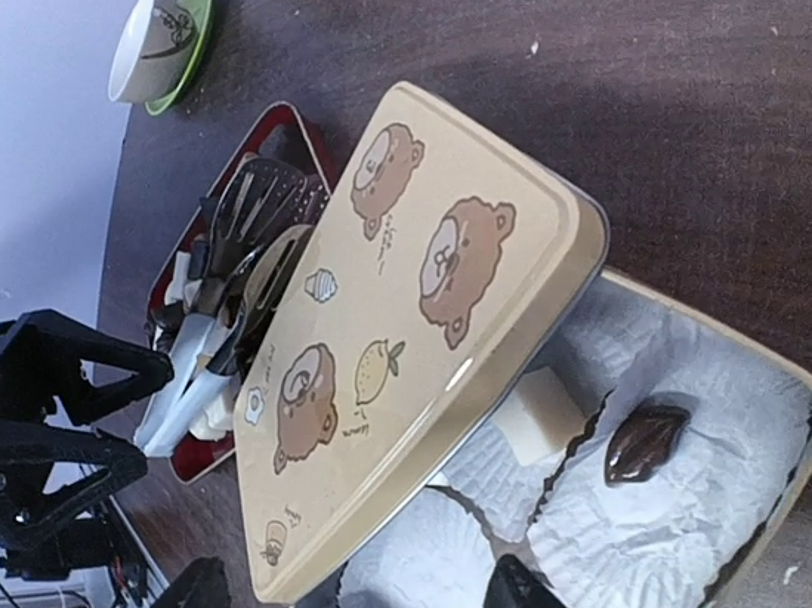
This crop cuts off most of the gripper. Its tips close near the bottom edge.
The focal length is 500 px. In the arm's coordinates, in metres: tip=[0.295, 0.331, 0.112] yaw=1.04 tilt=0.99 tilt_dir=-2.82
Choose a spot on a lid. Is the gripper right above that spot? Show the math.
Lid: at (451, 252)
Going straight down, the gripper lands at: (555, 505)
Error right in the image ≈ -0.003 m
Error up in the image ≈ 0.077 m
Image right, in the arm's axes = (cos(yaw), sin(yaw)) = (cos(1.04), sin(1.04)) = (0.506, 0.862)
Image up, in the arm's axes = (-sin(yaw), cos(yaw)) = (-0.862, 0.506)
Move = error right × image right + error up × image up = -0.003 × (0.506, 0.862) + 0.077 × (-0.862, 0.506) = (-0.068, 0.036) m
Goal = tip + move = (0.295, 0.331) + (-0.068, 0.036) = (0.227, 0.367) m
Distance to move = √((-0.068)² + 0.036²) = 0.077 m
Lined up (within 0.02 m)? 0.077 ≥ 0.02, so no
